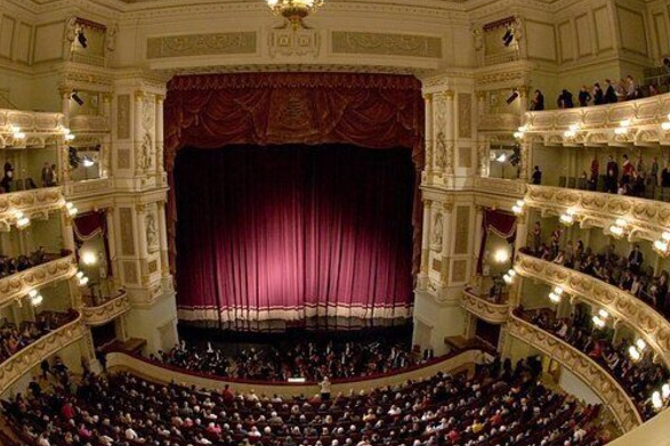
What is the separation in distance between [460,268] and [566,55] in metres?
7.13

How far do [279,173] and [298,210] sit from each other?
5.19 feet

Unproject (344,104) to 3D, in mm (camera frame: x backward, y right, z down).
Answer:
(-19321, 283, -3894)

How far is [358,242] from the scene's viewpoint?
74.6 feet

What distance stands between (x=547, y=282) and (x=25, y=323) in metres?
13.9

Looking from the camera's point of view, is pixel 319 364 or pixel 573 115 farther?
pixel 319 364

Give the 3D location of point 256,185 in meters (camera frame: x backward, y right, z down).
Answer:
(-22.30, -3.00, -1.44)

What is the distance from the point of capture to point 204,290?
22079 mm

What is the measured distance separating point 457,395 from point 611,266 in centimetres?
488

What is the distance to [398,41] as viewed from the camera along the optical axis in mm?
18048

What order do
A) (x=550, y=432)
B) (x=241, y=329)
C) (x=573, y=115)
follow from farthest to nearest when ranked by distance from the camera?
(x=241, y=329) > (x=573, y=115) > (x=550, y=432)

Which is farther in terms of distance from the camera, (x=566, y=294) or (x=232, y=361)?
(x=232, y=361)

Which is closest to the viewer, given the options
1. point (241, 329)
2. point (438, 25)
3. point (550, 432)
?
point (550, 432)

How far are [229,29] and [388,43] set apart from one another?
190 inches

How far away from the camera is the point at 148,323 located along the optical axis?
1866cm

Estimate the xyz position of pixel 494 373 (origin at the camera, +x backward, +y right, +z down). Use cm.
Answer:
(-1706, 442, 418)

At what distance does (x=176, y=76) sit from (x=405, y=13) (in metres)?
7.49

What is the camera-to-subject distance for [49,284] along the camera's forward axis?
16.5 metres

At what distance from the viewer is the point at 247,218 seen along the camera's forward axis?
22.4 m

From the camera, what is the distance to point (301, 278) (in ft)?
74.6

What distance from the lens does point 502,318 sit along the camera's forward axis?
17.7 metres

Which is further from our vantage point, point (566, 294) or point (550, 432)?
point (566, 294)

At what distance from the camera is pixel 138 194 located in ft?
59.6
